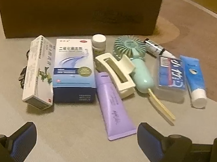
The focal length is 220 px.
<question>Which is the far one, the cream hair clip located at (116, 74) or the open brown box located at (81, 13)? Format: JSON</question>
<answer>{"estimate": "open brown box"}</answer>
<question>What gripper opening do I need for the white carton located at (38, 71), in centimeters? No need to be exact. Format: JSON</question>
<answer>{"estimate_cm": 4}</answer>
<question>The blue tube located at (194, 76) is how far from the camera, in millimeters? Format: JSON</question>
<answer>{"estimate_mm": 381}</answer>
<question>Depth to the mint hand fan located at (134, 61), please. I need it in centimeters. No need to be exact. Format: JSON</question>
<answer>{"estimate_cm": 38}</answer>
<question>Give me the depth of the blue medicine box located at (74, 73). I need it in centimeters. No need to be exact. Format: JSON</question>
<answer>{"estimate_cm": 33}</answer>
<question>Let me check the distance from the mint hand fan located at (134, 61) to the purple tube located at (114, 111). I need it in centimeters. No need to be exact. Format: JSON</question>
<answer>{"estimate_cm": 11}</answer>
